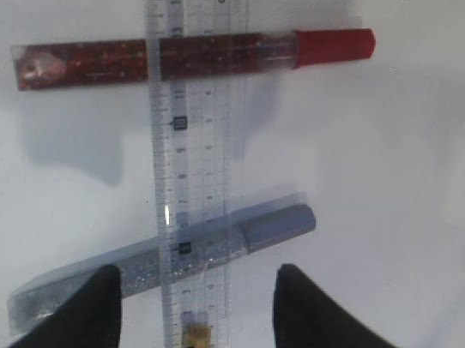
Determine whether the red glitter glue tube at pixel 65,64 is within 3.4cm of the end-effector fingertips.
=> no
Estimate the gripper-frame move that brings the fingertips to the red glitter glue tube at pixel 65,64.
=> left by 4.3cm, then up by 5.9cm, then forward by 4.1cm
